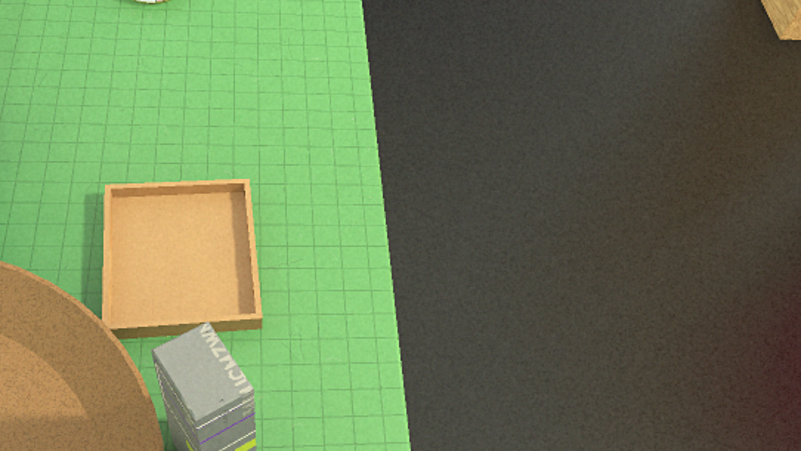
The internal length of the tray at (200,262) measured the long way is 9.0cm.
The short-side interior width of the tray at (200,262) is 7.5cm.
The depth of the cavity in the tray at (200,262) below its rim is 0.8cm.
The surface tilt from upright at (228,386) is 90 deg.
